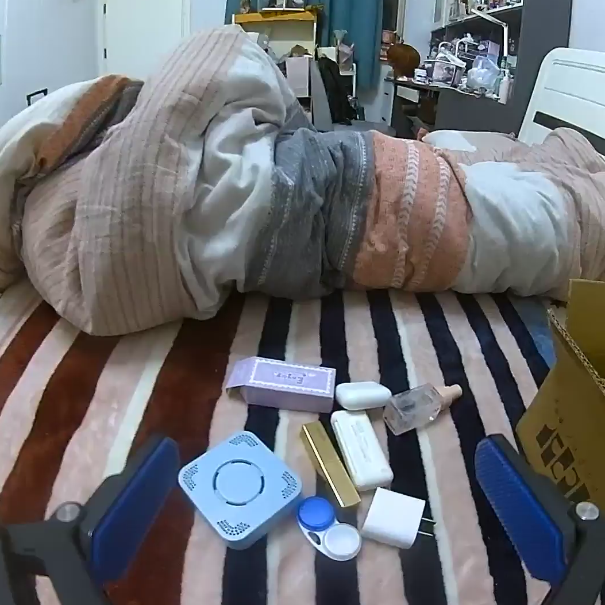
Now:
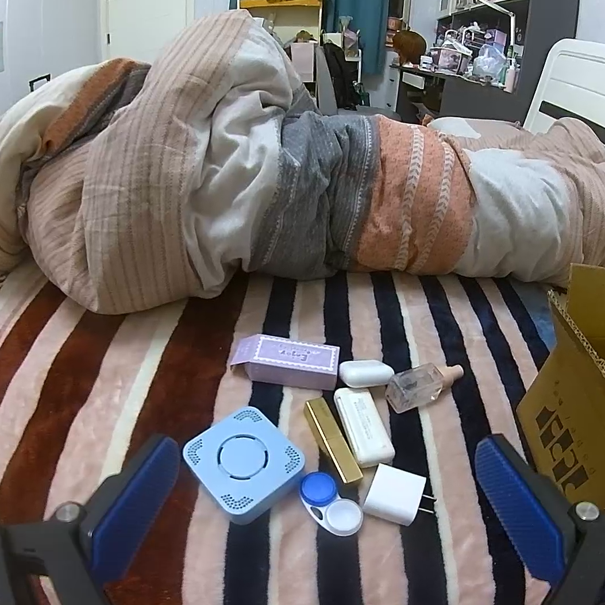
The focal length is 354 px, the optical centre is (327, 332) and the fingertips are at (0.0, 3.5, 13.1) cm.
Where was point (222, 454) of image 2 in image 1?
[218, 479]
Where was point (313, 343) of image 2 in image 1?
[309, 366]
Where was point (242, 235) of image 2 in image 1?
[236, 255]
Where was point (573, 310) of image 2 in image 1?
[572, 329]
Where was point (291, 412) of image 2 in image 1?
[287, 436]
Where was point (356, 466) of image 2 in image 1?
[354, 490]
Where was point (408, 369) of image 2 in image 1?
[405, 390]
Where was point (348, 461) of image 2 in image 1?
[346, 485]
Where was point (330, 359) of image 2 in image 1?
[326, 381]
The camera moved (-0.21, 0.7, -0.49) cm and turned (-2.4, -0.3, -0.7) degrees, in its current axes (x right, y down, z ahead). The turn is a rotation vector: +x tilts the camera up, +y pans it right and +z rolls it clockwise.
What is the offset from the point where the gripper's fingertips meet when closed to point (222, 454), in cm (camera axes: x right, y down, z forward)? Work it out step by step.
Match in image 1: (218, 479)
Lens distortion: too large to triangulate
Depth: about 26.6 cm
Right of the camera: about -8.5 cm
Down from the camera: about 9.9 cm
Offset = (right, down, depth) - fingertips = (-8.5, 9.9, 26.6) - (0.0, 3.5, 13.1) = (-8.5, 6.4, 13.5) cm
If I closed now, would that point be between the fingertips? no
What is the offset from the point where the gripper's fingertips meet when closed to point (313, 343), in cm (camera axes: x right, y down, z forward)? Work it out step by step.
Match in image 1: (309, 366)
Lens distortion: small
With the camera's turn undone = (309, 366) rotated by (2.4, 0.3, 0.7) degrees = (311, 351)
Shift in y = 351 - 343 = 8 px, too small to triangulate
Depth: about 36.6 cm
Right of the camera = (x - centre x) * depth / focal length = (313 - 327) * 36.6 / 354 = -1.4 cm
Down from the camera = (y - centre y) * depth / focal length = (343 - 332) * 36.6 / 354 = 1.1 cm
Offset = (right, down, depth) - fingertips = (-1.4, 1.1, 36.6) - (0.0, 3.5, 13.1) = (-1.4, -2.4, 23.5) cm
If I closed now, would that point be between the fingertips? no
